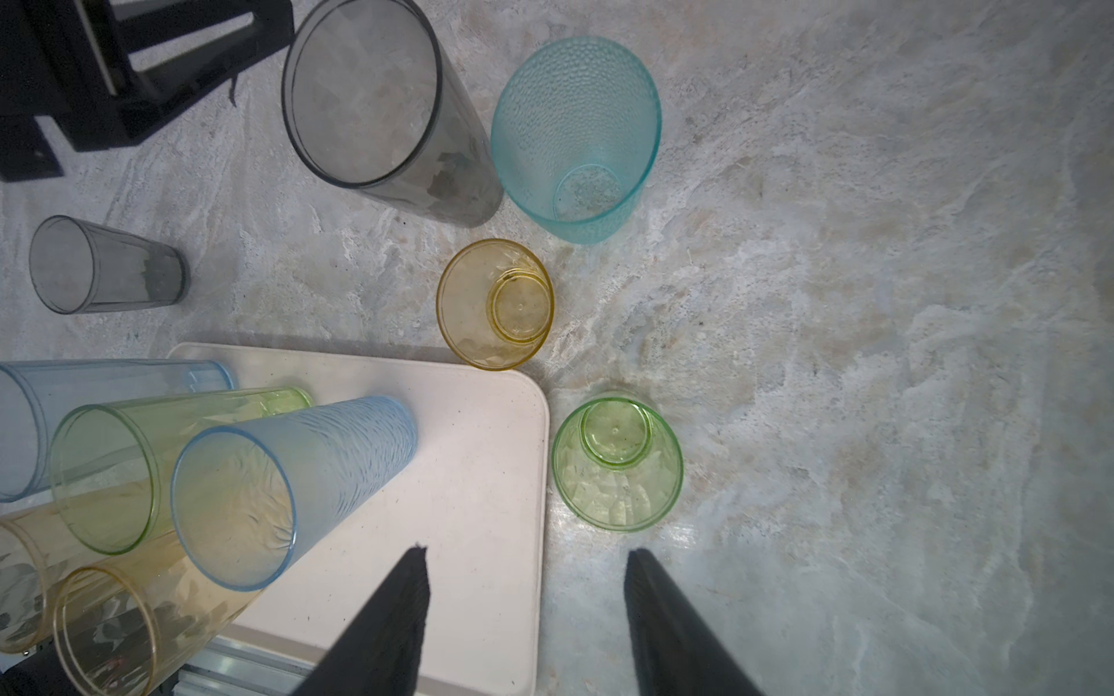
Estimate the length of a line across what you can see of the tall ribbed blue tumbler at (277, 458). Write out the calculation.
True size ~ 7.4 cm
Endpoints: (245, 421), (335, 525)
Apparent size = sqrt((335 - 245)**2 + (525 - 421)**2) = 138 px
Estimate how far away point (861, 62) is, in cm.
25.7
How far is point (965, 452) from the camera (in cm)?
25.5
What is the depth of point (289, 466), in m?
0.202
